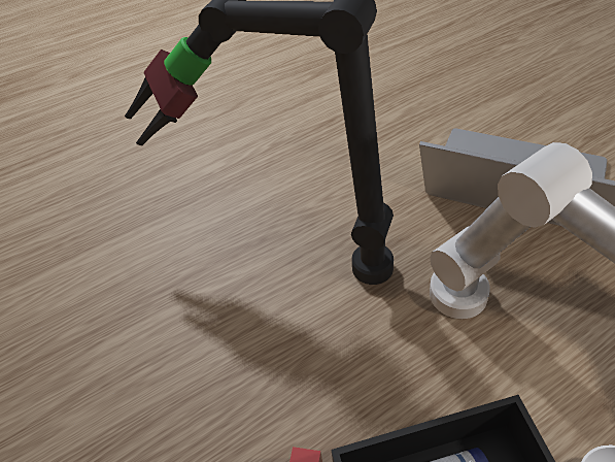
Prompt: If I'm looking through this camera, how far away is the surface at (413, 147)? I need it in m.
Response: Around 1.2 metres.

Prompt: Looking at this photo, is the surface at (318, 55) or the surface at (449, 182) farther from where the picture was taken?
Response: The surface at (318, 55).

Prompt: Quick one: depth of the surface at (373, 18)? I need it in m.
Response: Around 0.7 metres.

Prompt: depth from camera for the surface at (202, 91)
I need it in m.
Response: Around 1.5 metres.

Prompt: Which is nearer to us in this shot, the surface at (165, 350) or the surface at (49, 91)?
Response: The surface at (165, 350).

